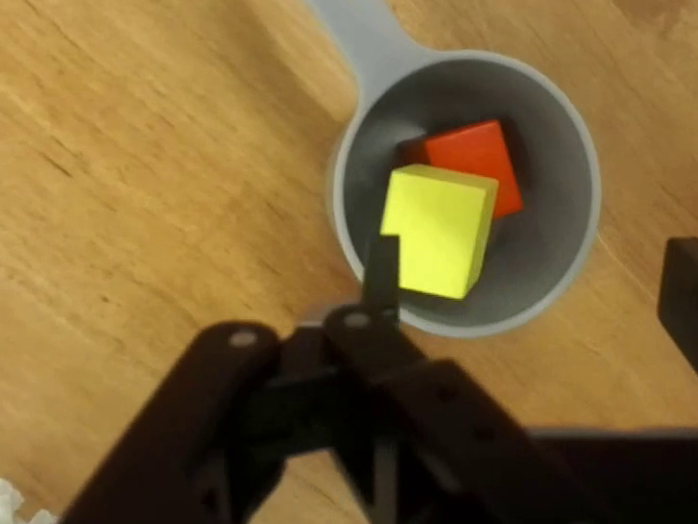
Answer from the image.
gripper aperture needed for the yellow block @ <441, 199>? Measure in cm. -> Somewhere near 3.3 centimetres.
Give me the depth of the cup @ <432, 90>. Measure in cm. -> Maybe 23.9 centimetres.
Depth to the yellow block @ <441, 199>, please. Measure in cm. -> About 22.0 centimetres.
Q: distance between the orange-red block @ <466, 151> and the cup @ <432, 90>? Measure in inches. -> Somewhere around 0.9 inches.
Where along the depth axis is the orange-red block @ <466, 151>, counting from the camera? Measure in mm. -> Roughly 239 millimetres.
